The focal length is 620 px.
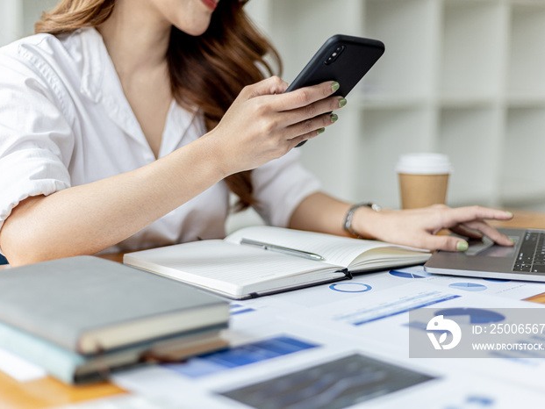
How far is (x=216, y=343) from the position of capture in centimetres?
54

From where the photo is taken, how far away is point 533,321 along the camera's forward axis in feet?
2.02

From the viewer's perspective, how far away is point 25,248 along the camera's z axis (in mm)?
841

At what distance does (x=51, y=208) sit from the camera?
0.84m

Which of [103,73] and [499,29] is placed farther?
[499,29]

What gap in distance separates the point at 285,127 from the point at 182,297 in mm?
369

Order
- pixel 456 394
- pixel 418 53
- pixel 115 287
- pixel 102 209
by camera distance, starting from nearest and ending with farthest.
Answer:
pixel 456 394
pixel 115 287
pixel 102 209
pixel 418 53

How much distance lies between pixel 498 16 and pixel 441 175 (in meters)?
1.95

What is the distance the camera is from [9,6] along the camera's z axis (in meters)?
1.67

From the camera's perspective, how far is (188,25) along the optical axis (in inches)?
45.1

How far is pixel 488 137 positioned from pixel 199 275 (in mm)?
2440

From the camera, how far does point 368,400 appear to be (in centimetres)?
45

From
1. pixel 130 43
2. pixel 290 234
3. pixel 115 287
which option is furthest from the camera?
pixel 130 43

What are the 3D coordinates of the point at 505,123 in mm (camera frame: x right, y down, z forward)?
(1249, -436, 3348)

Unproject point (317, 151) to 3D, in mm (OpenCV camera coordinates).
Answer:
(180, -213, 2499)

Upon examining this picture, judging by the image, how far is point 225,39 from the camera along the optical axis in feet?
4.38

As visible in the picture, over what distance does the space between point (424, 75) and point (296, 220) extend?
150cm

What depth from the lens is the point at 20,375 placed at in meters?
0.49

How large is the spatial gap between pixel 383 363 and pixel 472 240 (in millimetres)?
590

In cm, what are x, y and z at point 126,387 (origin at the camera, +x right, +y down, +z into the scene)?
(-11, 14, 46)

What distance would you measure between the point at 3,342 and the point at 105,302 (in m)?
0.10

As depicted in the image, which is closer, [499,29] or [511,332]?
[511,332]

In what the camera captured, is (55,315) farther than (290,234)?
No
